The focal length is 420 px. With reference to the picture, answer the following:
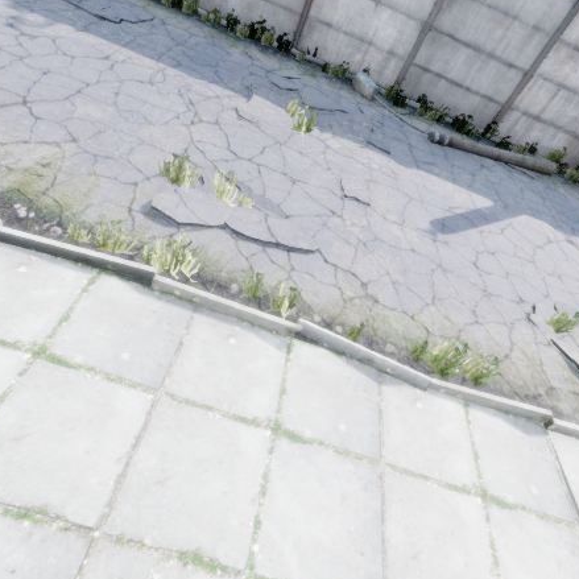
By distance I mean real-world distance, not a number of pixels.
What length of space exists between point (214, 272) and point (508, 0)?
10.3 metres

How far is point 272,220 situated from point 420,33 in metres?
8.12

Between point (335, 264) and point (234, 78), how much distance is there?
5.23 meters

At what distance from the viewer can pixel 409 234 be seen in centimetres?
656

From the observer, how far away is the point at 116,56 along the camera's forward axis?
283 inches

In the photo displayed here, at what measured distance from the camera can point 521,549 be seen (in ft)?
12.5

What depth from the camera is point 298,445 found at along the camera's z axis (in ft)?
12.2

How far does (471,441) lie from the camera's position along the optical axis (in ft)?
14.3

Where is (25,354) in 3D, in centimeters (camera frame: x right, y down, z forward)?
(-205, 48, 343)

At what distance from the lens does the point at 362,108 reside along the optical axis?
9.52m

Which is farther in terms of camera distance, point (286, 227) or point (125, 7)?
point (125, 7)

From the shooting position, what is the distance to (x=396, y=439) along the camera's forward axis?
13.4 feet

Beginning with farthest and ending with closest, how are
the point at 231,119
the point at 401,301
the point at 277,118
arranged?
1. the point at 277,118
2. the point at 231,119
3. the point at 401,301

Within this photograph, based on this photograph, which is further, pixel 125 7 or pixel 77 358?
pixel 125 7

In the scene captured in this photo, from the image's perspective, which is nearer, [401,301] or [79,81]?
[401,301]

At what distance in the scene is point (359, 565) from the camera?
330 cm

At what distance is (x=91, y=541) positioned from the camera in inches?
113

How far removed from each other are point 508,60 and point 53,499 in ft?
41.4

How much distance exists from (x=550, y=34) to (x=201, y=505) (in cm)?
1246

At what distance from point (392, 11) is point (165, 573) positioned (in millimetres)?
11699

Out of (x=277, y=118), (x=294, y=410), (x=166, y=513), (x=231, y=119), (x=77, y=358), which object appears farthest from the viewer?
(x=277, y=118)

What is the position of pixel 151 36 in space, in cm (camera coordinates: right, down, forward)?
(-288, -528, 828)

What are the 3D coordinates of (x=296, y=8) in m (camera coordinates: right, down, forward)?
(0.17, -7.30, 10.14)
